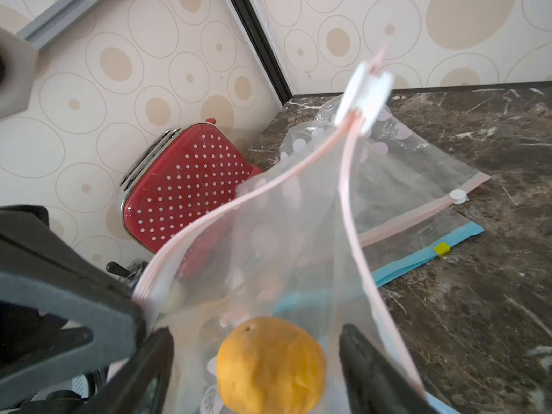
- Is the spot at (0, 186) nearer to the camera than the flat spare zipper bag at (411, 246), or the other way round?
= flat spare zipper bag at (411, 246)
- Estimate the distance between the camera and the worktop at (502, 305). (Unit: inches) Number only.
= 10
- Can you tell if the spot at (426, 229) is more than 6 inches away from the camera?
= yes
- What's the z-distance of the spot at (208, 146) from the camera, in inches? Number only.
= 17
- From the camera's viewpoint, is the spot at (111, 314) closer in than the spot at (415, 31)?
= yes
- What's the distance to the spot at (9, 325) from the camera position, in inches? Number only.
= 3
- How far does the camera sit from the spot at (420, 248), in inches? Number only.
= 12
